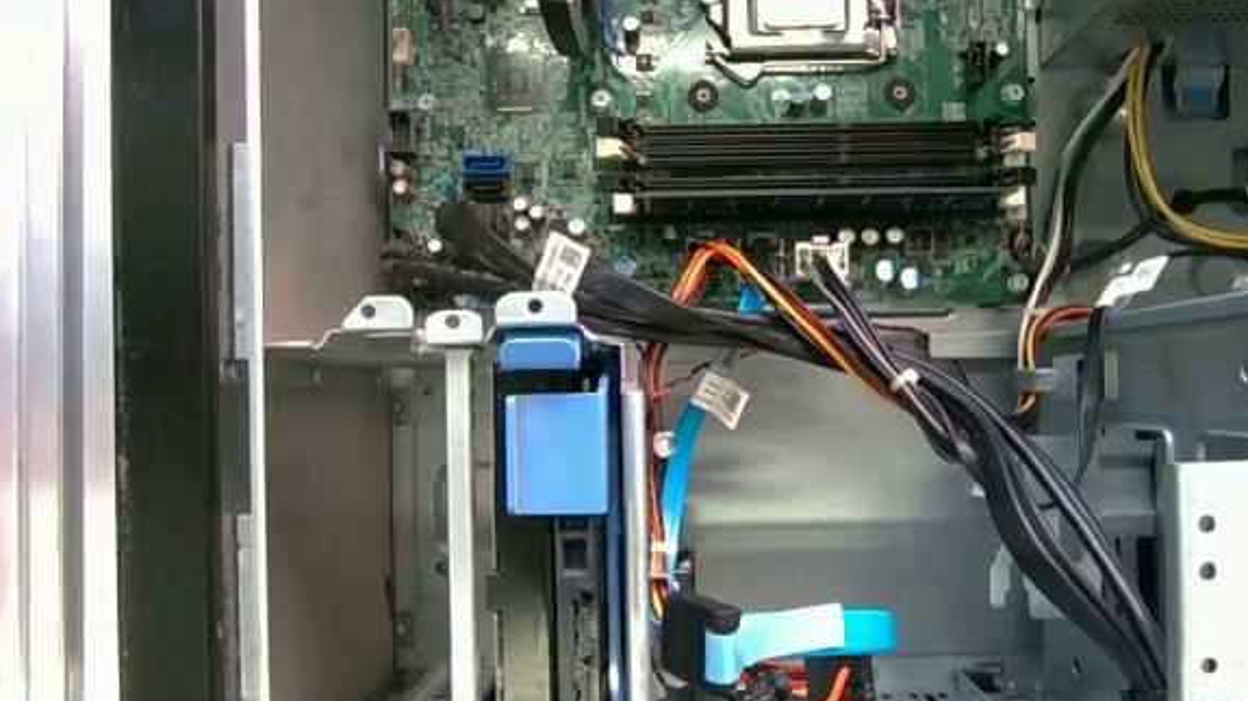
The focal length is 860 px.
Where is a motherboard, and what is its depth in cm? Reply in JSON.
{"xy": [658, 57], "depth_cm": 32.7}
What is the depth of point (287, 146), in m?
0.237
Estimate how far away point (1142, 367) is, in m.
0.252
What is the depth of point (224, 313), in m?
0.174
